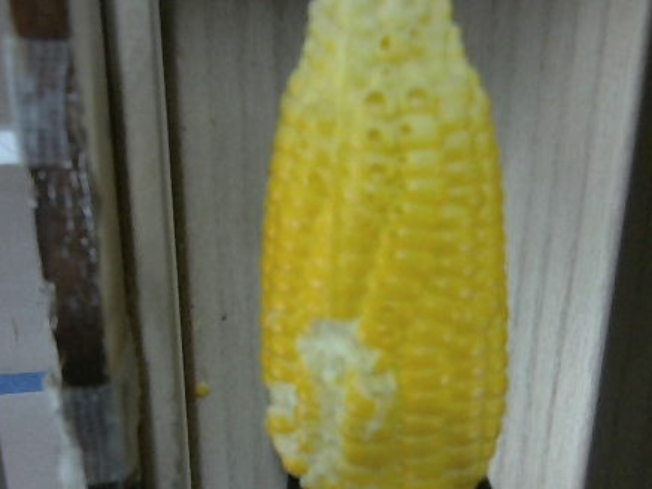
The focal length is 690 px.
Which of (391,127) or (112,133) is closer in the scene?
(391,127)

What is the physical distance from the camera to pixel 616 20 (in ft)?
0.608

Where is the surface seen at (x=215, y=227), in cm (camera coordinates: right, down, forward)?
(-2.9, -0.5, 18.1)

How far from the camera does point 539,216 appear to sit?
0.199 metres

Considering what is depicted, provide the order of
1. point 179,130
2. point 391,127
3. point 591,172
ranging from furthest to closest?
point 591,172, point 179,130, point 391,127

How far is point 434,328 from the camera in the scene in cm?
10.6

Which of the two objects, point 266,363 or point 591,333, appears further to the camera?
point 591,333

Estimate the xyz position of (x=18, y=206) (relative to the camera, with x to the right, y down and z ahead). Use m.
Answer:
(-0.131, -0.016, 0.295)

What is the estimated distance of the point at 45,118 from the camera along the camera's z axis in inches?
4.12

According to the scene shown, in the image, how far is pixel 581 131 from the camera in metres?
0.193

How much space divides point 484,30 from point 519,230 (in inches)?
2.28

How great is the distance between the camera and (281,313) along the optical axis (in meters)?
0.112

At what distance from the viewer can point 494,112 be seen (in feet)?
0.620

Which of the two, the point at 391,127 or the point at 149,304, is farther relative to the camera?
the point at 149,304

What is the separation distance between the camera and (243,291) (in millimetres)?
188

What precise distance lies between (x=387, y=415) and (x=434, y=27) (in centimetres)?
5.9

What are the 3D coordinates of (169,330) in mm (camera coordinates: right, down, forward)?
(-35, 19, 155)

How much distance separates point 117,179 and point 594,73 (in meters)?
0.131

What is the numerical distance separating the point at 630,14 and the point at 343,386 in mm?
139

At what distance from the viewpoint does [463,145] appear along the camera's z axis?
0.337 feet

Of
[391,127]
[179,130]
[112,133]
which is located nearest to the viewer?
[391,127]

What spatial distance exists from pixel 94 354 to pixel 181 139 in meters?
0.069
